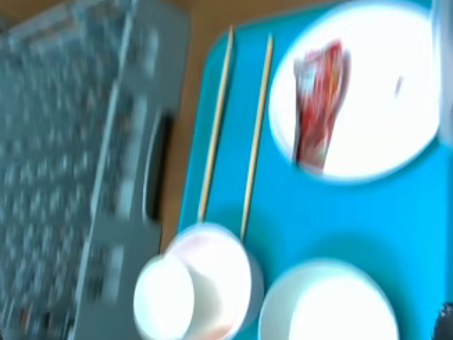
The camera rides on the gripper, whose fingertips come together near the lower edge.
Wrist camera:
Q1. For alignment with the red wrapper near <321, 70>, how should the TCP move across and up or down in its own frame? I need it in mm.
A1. 110 millimeters right, 38 millimeters down

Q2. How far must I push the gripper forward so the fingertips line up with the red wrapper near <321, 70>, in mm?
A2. around 397 millimeters

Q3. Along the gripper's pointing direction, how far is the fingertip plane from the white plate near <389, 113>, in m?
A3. around 0.336 meters

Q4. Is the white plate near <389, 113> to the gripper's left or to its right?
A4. right

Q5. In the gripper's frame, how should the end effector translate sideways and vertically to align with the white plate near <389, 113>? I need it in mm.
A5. 164 millimeters right, 65 millimeters down

